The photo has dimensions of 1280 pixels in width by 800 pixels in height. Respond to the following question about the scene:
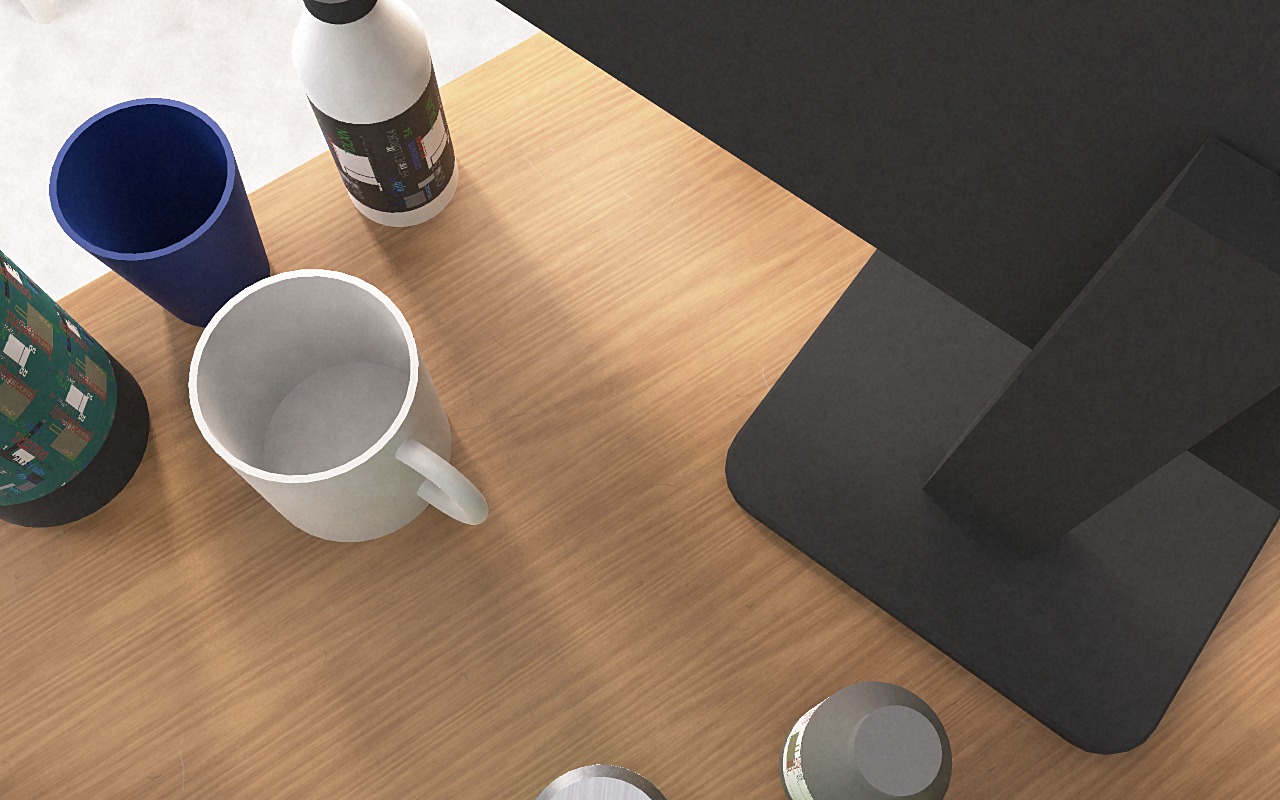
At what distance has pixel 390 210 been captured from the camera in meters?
0.60

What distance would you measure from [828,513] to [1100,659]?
0.13 metres

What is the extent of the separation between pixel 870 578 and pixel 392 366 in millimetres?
240

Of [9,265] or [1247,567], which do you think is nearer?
[9,265]

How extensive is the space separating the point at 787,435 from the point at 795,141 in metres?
0.17

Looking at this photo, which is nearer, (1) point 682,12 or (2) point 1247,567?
(1) point 682,12

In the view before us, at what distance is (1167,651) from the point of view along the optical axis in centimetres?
54.6

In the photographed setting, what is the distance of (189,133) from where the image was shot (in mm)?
545

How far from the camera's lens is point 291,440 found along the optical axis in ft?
1.90

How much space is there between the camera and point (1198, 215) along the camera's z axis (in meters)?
0.31

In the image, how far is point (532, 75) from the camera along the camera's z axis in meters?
0.65

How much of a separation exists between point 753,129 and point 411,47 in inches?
5.99

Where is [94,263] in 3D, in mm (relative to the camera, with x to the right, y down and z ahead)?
(-631, -158, 1452)

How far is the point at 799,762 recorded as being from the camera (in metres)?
0.47

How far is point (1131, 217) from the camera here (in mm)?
369

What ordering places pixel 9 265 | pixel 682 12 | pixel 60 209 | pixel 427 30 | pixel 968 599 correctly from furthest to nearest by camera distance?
1. pixel 427 30
2. pixel 968 599
3. pixel 60 209
4. pixel 9 265
5. pixel 682 12

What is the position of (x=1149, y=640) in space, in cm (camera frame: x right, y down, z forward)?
(22.2, 10.5, 54.7)
